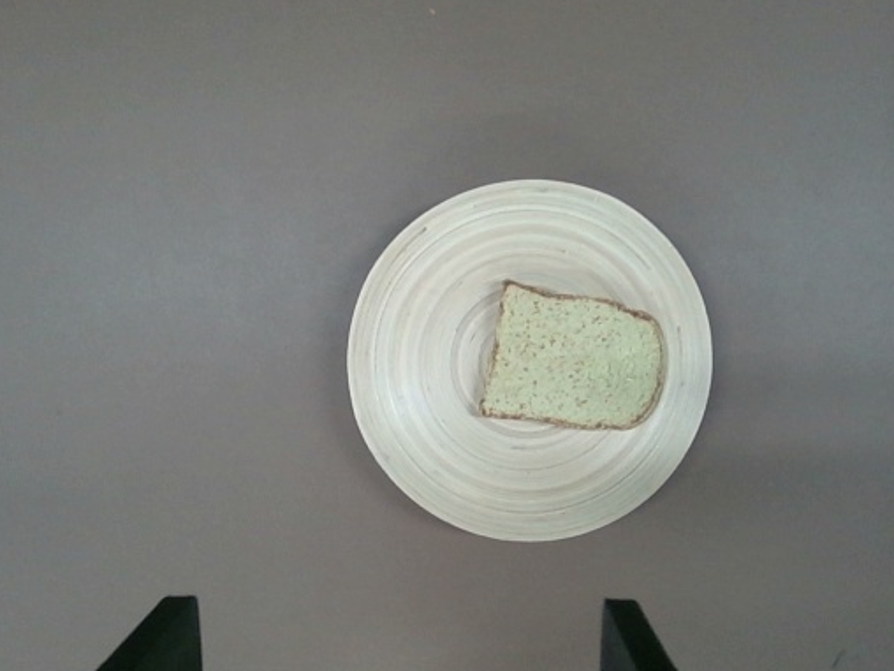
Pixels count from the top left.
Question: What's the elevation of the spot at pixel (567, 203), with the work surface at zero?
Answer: approx. 3.6 cm

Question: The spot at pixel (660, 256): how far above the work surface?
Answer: approx. 3.7 cm

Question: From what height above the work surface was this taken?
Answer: approx. 60.4 cm

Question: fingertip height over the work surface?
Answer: approx. 44.8 cm

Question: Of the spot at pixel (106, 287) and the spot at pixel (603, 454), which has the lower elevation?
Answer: the spot at pixel (106, 287)

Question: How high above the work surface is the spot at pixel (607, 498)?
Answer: approx. 3.4 cm

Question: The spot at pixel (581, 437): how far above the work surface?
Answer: approx. 2.6 cm

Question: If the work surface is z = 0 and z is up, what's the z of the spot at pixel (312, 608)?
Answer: approx. 0.0 cm

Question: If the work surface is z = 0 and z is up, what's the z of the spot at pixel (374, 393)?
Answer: approx. 2.9 cm

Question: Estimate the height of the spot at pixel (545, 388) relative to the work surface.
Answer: approx. 3.0 cm

